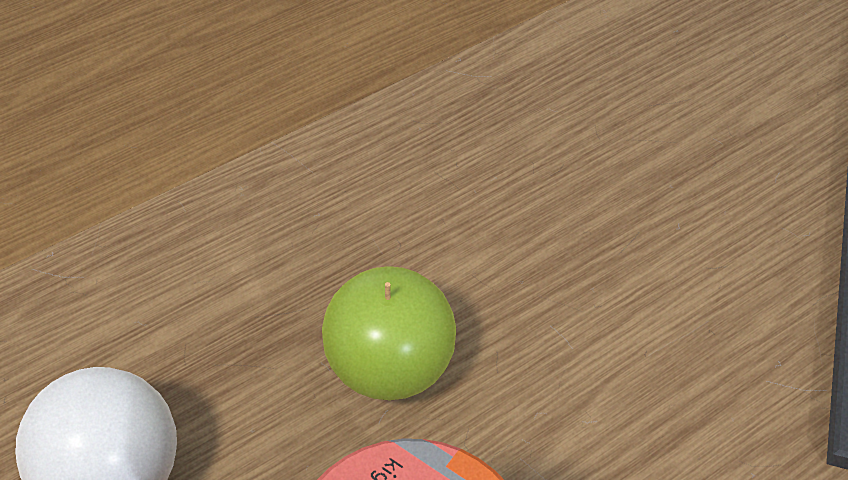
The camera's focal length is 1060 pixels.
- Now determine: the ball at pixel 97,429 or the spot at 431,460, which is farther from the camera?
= ball at pixel 97,429
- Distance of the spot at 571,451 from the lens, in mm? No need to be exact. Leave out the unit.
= 495
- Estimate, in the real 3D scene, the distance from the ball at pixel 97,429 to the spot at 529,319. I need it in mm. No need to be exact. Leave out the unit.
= 220
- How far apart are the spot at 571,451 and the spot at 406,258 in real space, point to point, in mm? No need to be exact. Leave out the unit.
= 137
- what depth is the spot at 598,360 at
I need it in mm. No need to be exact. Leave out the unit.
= 526
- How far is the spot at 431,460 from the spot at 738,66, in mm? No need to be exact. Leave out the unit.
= 403
